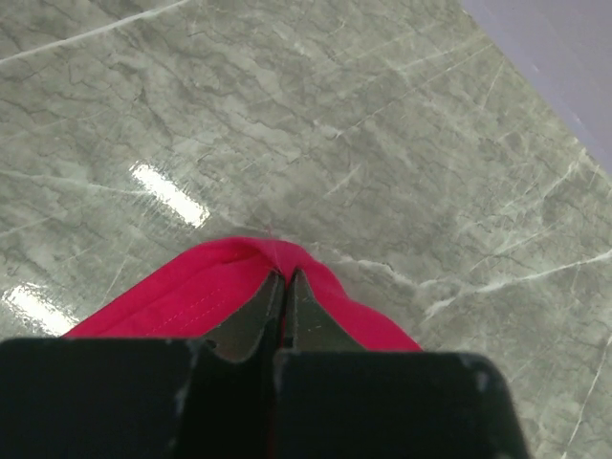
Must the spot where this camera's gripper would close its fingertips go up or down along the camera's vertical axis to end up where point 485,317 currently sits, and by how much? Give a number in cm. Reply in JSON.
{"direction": "down", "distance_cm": 3.6}

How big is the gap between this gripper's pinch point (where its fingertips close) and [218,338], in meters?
0.07

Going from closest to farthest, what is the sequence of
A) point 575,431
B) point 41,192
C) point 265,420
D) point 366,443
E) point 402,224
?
1. point 366,443
2. point 265,420
3. point 41,192
4. point 402,224
5. point 575,431

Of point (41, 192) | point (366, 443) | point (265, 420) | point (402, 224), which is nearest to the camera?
point (366, 443)

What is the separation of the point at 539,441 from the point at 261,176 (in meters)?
0.24

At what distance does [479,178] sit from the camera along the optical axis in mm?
232

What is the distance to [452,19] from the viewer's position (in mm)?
229

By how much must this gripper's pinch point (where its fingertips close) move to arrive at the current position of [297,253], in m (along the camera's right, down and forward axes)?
(0.002, -0.006, 0.054)

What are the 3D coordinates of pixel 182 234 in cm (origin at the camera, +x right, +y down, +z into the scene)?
(-6.2, 0.1, 19.1)

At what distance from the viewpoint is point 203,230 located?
0.19 meters

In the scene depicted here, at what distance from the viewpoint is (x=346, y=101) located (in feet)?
0.70

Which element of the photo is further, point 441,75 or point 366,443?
point 441,75

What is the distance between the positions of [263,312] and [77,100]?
155mm

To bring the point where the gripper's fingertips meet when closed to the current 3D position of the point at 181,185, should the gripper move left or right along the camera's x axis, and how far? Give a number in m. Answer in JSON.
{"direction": "left", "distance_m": 0.057}

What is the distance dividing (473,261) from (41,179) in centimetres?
24.0

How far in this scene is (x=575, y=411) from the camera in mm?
247

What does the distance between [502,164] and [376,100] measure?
9.3 cm

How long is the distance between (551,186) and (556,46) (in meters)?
0.09

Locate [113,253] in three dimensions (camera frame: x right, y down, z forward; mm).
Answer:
(-94, 11, 183)

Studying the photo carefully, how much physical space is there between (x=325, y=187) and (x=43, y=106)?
0.14 m

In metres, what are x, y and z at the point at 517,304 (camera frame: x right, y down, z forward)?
(0.136, 0.047, 0.238)

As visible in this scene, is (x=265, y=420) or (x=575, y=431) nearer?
(x=265, y=420)

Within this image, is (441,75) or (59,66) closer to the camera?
(59,66)

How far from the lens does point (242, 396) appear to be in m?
0.05

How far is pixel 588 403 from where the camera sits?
250 millimetres

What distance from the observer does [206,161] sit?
0.19 metres

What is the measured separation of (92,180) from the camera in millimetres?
181
